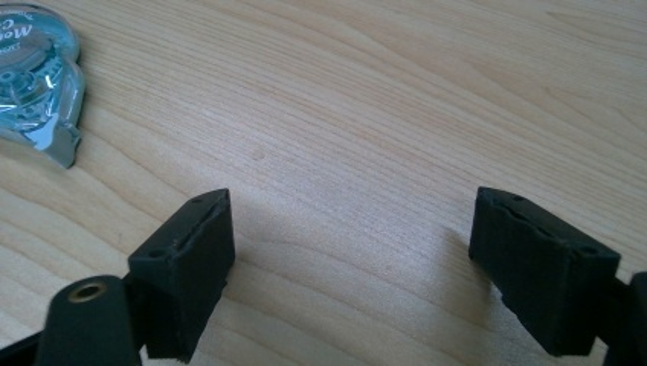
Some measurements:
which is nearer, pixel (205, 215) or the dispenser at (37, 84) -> That would be pixel (205, 215).
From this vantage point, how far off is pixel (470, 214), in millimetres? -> Depth: 113 millimetres.
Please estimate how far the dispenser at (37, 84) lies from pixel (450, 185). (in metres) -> Around 0.160 metres, point to point.
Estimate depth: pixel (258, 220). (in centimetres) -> Close to 11.1 centimetres.
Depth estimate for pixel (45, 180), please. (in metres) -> About 0.117 metres from the camera.
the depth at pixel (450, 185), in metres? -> It's roughly 0.119 metres from the lens.
